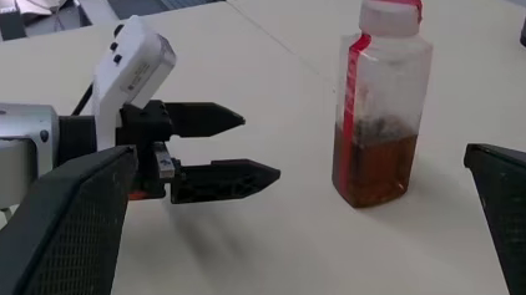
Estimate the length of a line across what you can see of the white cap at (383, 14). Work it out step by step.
Real size ≈ 3.7 cm
Endpoints: (361, 13), (422, 17)
Size in the image = √((422 - 361)² + (17 - 13)²) = 61 px
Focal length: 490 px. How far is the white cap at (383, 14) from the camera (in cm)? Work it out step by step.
Depth = focal length · real size / size in the image = 490 · 3.7 / 61 = 29.7 cm
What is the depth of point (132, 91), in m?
0.272
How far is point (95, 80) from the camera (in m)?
0.288
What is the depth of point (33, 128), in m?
0.276
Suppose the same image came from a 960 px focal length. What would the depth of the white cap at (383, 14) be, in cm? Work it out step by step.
Depth = focal length · real size / size in the image = 960 · 3.7 / 61 = 58.2 cm
